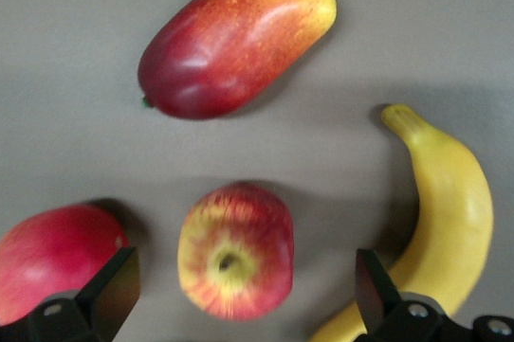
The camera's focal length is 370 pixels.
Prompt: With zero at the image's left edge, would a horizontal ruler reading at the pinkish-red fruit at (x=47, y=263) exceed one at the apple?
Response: no

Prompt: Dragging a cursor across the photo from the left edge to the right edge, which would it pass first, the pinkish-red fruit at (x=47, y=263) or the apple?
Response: the pinkish-red fruit

